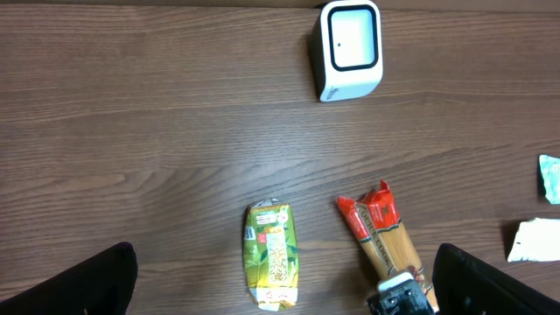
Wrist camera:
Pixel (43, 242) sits 0.360m from the camera.
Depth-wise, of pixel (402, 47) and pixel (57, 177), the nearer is pixel (57, 177).
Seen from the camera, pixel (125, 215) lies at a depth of 0.381m.
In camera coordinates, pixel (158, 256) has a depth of 0.381m.
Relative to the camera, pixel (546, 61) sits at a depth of 0.543m.
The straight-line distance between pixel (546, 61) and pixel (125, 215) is 0.785m.
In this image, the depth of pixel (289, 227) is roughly 0.378m.
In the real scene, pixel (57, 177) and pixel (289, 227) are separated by 0.316m, point to point.
